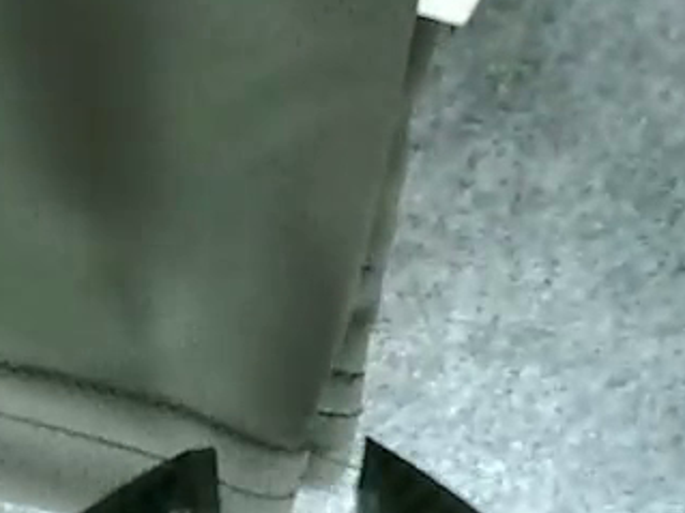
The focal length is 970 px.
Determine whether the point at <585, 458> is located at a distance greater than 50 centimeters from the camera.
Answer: no
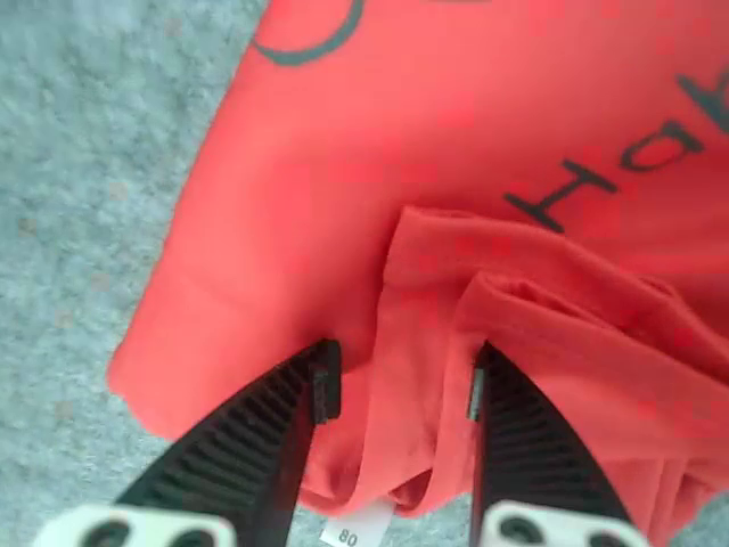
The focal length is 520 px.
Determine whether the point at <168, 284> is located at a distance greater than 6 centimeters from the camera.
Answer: yes
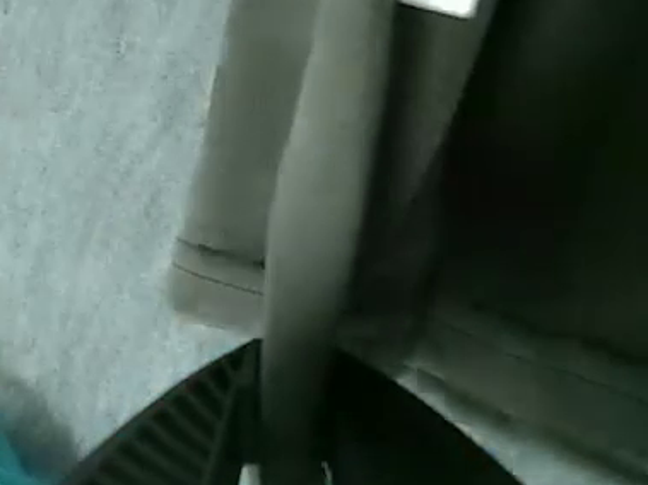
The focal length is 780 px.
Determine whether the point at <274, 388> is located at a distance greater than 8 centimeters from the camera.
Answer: yes
